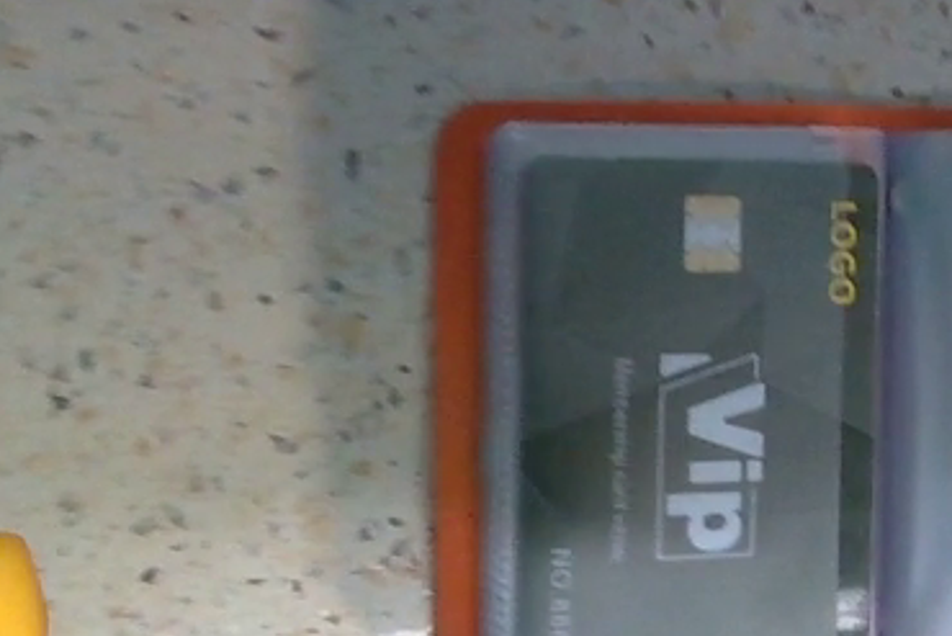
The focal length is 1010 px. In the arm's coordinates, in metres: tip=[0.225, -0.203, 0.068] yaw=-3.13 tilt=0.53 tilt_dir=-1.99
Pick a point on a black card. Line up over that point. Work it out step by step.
Black card: at (695, 449)
Going straight down, the gripper lands at: (446, 465)
Error right in the picture: about 0.035 m
Error up in the picture: about 0.003 m
Picture right, in the arm's axes = (cos(yaw), sin(yaw)) = (cos(-3.13), sin(-3.13)) = (-1.000, -0.012)
Picture up, in the arm's axes = (-sin(yaw), cos(yaw)) = (0.012, -1.000)
Move = error right * picture right + error up * picture up = 0.035 * (-1.000, -0.012) + 0.003 * (0.012, -1.000) = (-0.035, -0.003) m
Target = tip + move = (0.225, -0.203) + (-0.035, -0.003) = (0.190, -0.206) m
Distance to move = sqrt((-0.035)^2 + (-0.003)^2) = 0.035 m
Lined up already (within 0.02 m)? 0.035 >= 0.02, so no
